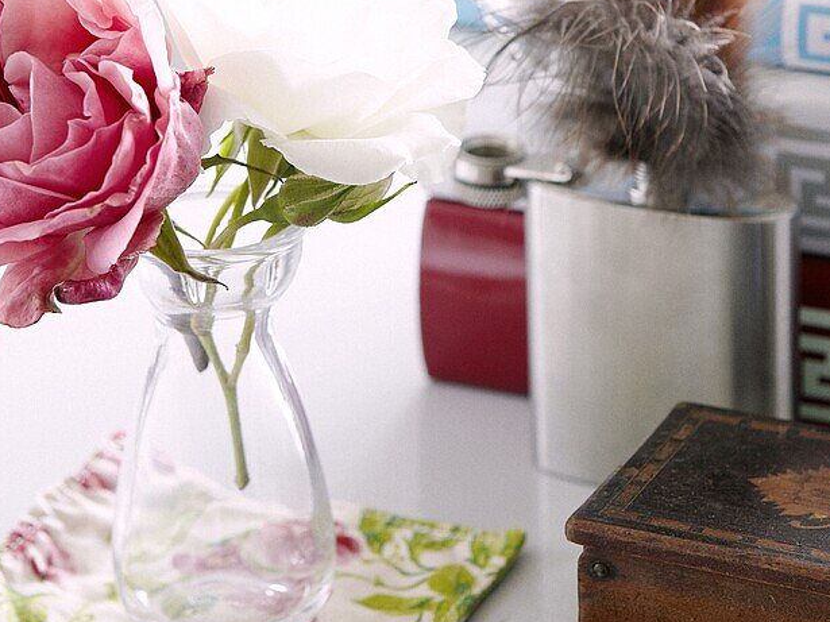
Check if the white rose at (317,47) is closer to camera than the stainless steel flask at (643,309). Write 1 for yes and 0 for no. 1
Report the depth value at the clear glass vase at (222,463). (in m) 0.771 m
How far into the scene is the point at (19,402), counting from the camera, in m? 0.928 m
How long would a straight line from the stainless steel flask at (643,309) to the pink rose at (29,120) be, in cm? 23.3 cm
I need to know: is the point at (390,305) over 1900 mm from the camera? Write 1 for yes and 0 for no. 0
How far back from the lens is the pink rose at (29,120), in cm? 67.6 cm
